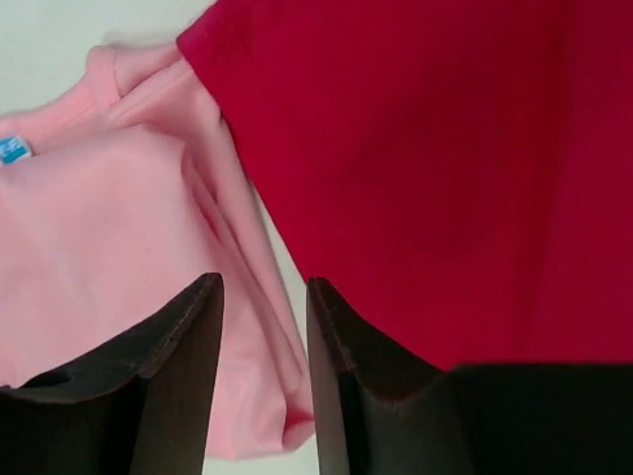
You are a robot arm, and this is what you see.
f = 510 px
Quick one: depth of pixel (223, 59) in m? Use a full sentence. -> Looking through the camera, pixel (223, 59) is about 0.212m away.
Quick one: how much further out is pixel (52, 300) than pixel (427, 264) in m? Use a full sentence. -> With pixel (427, 264) set to zero depth, pixel (52, 300) sits at 0.052m.
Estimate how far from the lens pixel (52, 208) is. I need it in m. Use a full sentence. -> Relative to the camera, pixel (52, 208) sits at a depth of 0.245m.
